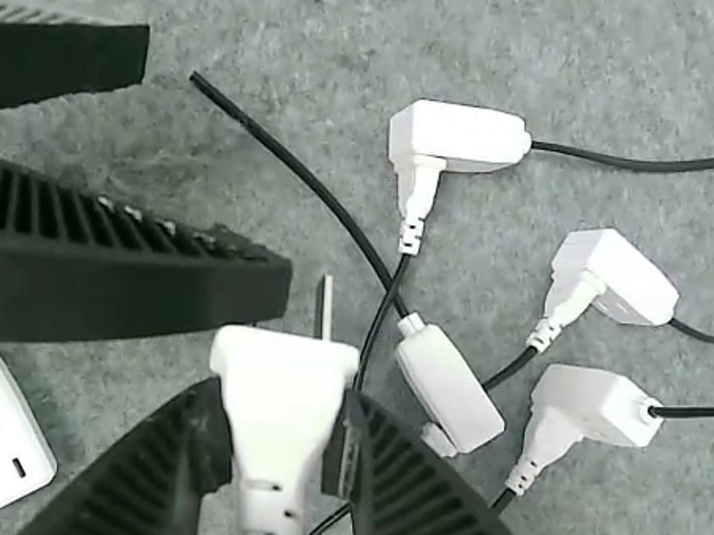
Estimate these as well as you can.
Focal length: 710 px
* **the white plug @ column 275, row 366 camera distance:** 12.7 centimeters
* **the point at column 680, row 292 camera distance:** 34.9 centimeters
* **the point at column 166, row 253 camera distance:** 10.3 centimeters
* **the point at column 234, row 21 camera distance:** 28.1 centimeters
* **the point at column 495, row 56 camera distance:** 31.9 centimeters
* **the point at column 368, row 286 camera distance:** 29.4 centimeters
